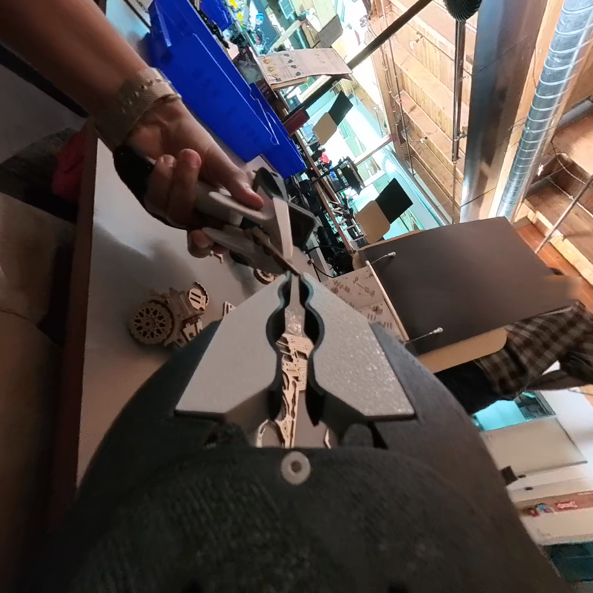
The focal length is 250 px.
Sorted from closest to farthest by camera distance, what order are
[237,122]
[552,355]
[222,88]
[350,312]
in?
[350,312] → [222,88] → [237,122] → [552,355]

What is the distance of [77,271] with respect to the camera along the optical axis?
0.669ft

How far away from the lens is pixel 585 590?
3814 millimetres

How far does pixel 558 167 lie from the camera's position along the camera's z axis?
3337 mm

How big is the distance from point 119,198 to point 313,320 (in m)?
0.270

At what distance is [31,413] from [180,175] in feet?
0.686

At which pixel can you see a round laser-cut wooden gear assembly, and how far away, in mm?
[166, 317], 198 mm

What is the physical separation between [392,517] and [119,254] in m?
0.267

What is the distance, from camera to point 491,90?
2532mm

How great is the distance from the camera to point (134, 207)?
26.9 centimetres

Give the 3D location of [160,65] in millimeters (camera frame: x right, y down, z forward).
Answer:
(-255, -433, 466)

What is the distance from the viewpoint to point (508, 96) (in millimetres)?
2634

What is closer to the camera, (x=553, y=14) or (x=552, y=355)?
(x=552, y=355)

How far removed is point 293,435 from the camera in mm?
299

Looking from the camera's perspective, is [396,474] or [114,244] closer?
[396,474]

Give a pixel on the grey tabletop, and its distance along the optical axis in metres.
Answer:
(128, 224), 0.251 metres

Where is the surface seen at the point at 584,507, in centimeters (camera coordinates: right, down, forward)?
(503.6, 368.7, 434.5)

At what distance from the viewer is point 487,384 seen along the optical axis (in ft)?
4.031

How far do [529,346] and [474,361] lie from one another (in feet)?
0.780
